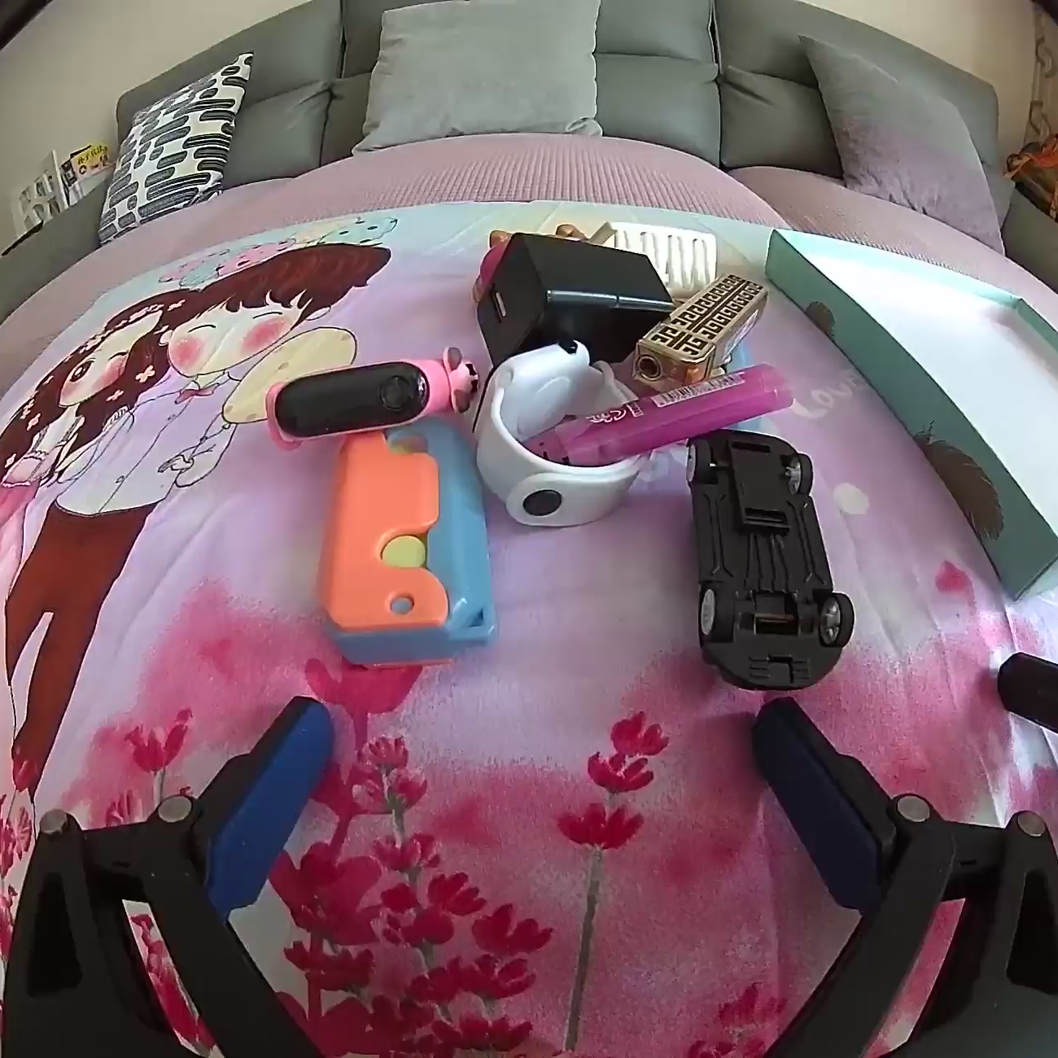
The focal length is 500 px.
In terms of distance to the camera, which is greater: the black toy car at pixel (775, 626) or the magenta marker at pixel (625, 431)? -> the magenta marker
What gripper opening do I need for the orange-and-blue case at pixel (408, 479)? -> 40 millimetres
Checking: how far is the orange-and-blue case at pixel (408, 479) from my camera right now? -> 123 millimetres
